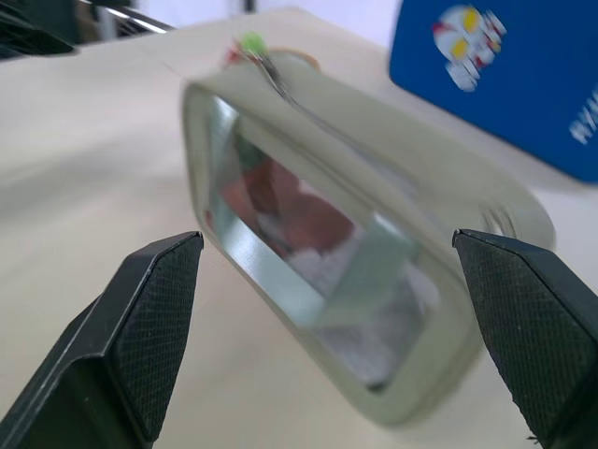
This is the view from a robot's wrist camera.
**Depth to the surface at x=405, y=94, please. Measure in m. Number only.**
0.583

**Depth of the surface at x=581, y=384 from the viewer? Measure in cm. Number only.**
5.8

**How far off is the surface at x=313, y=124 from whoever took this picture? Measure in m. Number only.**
0.194

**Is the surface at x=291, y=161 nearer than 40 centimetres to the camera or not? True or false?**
True.

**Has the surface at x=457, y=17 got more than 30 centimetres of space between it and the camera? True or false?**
True.

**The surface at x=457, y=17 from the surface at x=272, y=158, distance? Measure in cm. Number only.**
41.7

